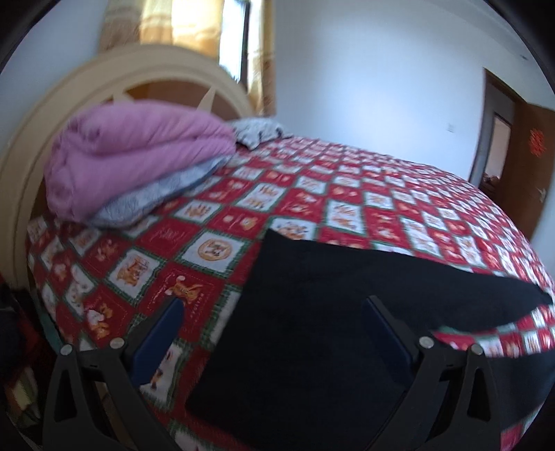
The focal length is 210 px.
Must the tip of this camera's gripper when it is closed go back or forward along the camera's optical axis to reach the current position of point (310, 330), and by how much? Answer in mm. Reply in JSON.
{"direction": "forward", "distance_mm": 59}

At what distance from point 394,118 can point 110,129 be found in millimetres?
2336

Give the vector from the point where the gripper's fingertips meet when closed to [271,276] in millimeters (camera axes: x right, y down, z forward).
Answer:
(1, 12, 122)

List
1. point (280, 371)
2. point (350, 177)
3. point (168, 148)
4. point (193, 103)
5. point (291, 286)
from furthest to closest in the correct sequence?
point (193, 103) > point (350, 177) > point (168, 148) > point (291, 286) > point (280, 371)

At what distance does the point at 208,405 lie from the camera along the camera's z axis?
0.136 metres

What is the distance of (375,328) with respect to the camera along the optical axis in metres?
0.087

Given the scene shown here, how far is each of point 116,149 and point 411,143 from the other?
2.430 meters

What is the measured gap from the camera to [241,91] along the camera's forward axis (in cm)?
119.8

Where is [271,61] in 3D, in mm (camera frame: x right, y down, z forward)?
(9, -1415, 1278)

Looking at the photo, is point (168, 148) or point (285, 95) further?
point (285, 95)

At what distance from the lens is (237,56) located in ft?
3.954

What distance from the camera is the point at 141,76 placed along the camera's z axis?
1.673ft

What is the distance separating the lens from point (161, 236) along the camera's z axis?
12.76 inches

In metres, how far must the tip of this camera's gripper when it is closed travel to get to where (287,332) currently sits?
0.084

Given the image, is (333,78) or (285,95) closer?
(333,78)

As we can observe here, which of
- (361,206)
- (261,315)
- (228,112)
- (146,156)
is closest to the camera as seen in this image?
(261,315)

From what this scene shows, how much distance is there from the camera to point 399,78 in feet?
4.551

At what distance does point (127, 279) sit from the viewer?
0.247 m

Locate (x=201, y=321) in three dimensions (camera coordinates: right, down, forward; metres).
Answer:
(-0.078, 0.094, 0.216)

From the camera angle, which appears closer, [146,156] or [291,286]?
[291,286]

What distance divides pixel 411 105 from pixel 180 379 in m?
2.530

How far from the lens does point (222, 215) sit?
386mm

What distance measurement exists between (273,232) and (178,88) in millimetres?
879

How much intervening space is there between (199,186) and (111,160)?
25.8 centimetres

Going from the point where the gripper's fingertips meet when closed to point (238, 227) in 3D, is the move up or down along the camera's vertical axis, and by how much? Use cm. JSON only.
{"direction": "up", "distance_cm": 5.1}

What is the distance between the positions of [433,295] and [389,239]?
0.150 metres

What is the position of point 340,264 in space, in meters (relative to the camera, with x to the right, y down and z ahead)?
(0.094, 0.037, 0.277)
